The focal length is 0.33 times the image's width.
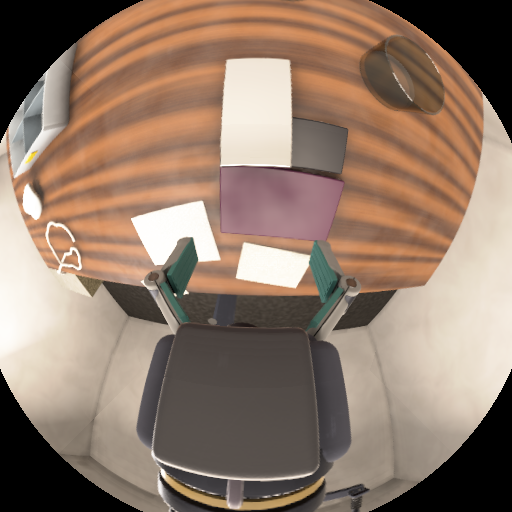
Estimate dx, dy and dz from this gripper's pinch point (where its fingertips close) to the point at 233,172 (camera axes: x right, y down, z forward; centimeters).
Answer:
(-2.0, -7.6, 1.3)

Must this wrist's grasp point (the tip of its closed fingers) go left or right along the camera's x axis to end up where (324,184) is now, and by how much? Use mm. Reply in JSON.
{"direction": "right", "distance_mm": 72}

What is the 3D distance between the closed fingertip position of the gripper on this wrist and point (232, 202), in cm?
6.5

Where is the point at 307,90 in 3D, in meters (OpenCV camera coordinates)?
(0.050, -0.161, 0.102)

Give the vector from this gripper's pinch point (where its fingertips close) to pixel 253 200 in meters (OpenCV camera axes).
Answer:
(0.000, -0.052, 0.031)

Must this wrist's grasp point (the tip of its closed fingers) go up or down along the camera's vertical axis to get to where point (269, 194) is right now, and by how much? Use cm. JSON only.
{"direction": "up", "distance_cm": 5.7}

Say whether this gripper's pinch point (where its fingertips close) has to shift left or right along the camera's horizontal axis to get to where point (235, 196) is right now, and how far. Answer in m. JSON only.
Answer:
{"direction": "left", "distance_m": 0.019}

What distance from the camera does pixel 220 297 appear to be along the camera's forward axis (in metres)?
0.77

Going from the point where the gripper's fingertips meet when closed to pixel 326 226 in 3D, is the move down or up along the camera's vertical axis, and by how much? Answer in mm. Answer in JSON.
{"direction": "up", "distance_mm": 29}

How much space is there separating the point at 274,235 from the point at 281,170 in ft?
0.25

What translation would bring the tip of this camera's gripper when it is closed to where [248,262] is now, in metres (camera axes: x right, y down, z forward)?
(-0.008, 0.014, 0.101)

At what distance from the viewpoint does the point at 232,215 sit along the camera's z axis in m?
0.18

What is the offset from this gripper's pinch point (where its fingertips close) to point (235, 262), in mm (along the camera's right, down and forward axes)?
(-27, 14, 105)

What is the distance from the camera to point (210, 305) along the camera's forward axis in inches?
62.98

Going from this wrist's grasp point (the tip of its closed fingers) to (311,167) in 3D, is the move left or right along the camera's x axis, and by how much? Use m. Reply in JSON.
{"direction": "right", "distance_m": 0.055}

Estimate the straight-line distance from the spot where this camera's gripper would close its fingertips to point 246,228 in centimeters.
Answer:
5.9

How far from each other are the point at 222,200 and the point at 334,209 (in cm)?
12.3

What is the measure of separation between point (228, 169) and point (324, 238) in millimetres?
135

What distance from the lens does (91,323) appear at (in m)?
1.23

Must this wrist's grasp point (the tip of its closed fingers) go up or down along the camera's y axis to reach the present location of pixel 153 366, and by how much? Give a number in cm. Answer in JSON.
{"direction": "down", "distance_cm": 4.3}
